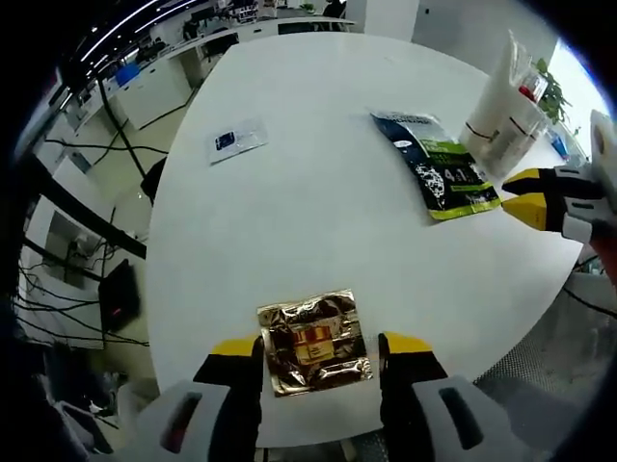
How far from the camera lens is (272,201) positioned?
159 mm

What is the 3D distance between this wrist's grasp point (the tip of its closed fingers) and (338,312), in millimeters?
18

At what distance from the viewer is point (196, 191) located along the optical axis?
0.166 metres

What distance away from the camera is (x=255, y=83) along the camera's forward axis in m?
0.256

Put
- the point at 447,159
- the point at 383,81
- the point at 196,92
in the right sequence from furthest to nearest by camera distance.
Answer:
the point at 196,92 → the point at 383,81 → the point at 447,159

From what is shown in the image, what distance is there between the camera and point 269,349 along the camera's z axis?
118 mm

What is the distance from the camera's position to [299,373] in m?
0.112

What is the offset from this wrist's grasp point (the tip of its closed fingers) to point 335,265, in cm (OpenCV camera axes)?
(1.5, -3.6, 1.5)

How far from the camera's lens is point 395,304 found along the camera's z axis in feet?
0.421

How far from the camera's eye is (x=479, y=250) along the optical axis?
0.142 metres

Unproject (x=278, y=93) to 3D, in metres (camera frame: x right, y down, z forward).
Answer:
(-0.057, -0.217, 0.232)

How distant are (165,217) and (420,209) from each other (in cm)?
23.6

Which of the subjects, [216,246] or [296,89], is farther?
[296,89]

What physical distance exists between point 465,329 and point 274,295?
14.8cm

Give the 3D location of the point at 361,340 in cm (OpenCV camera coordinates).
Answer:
(2.8, 6.3, 12.0)

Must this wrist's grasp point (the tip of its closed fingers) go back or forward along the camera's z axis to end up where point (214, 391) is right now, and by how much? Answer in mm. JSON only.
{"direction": "back", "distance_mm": 71}

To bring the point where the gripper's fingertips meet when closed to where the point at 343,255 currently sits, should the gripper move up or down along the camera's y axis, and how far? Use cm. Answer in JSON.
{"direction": "up", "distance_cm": 4.2}

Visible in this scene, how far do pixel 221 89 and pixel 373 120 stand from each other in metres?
0.284

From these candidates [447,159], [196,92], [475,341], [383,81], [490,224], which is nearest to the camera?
[475,341]

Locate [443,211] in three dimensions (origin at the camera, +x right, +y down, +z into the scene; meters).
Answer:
(0.109, -0.028, 0.150)

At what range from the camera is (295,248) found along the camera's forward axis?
14.4 centimetres

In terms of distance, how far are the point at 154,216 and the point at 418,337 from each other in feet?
0.847

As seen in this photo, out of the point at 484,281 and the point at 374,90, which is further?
the point at 374,90

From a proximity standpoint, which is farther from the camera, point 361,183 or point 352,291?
point 361,183

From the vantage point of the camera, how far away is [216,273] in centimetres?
13.7

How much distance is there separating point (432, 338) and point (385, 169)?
0.147 m

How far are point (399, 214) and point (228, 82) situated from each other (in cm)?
38.9
